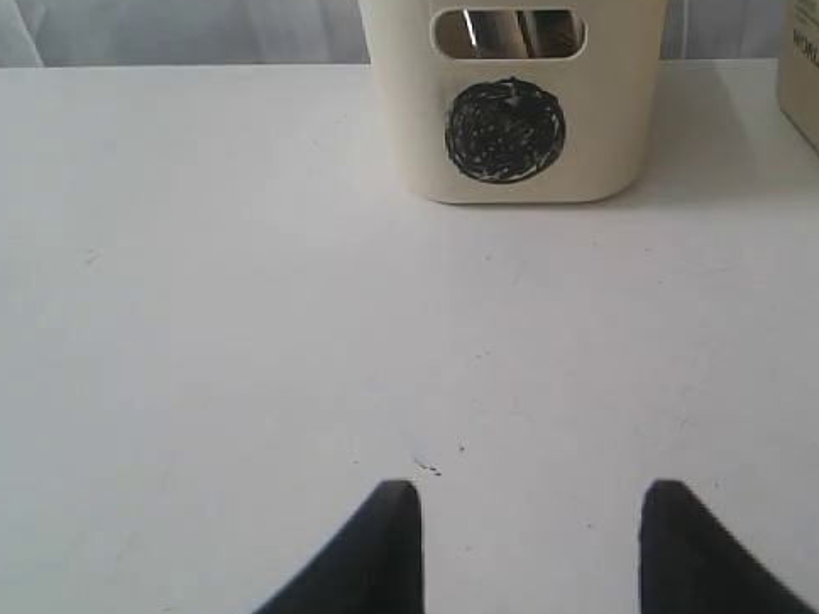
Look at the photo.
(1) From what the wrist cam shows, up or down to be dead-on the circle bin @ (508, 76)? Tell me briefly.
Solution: Up, toward the circle bin @ (508, 76).
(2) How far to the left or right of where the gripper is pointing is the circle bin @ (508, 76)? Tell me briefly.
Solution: Approximately 8mm left.
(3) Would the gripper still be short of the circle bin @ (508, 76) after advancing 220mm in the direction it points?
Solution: Yes
